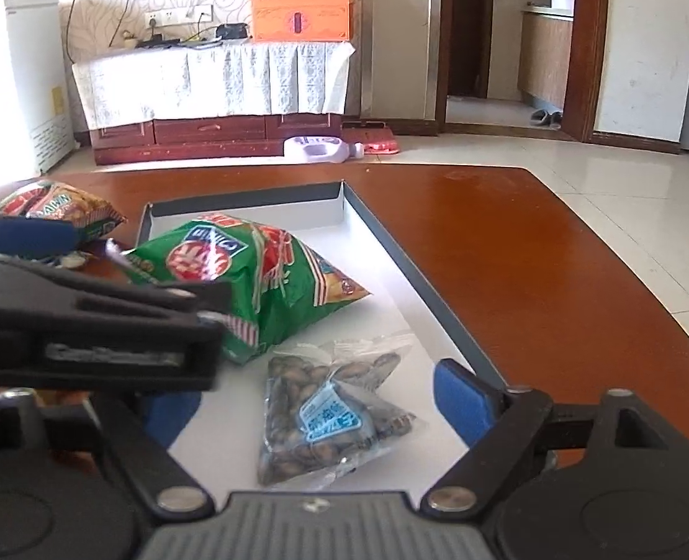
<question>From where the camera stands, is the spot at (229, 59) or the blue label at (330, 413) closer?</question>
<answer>The blue label at (330, 413)</answer>
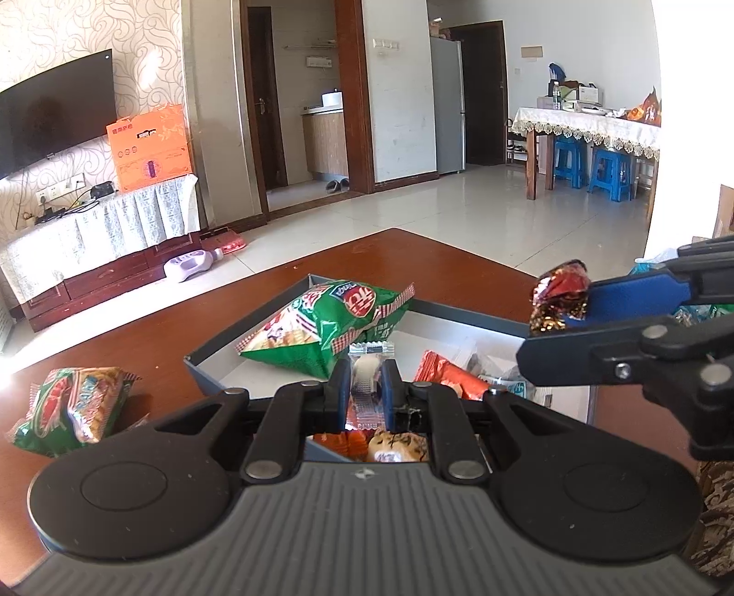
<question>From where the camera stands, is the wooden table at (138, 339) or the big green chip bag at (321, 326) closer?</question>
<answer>The big green chip bag</answer>
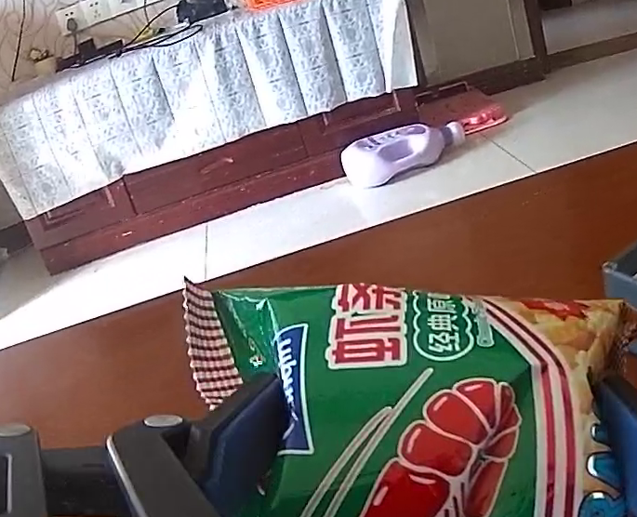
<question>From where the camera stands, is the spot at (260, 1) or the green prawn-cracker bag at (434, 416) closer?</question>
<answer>The green prawn-cracker bag at (434, 416)</answer>
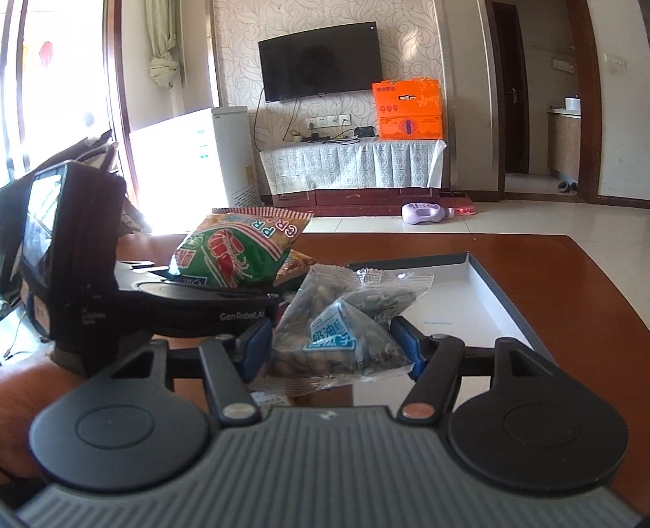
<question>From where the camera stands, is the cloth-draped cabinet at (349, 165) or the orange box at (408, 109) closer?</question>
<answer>The orange box</answer>
